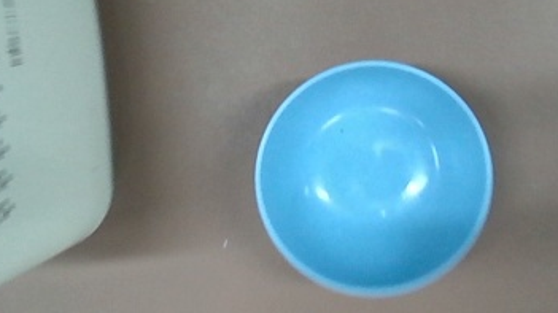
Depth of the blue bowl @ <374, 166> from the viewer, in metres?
0.390 m.

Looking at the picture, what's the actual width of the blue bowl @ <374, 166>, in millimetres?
137 mm.

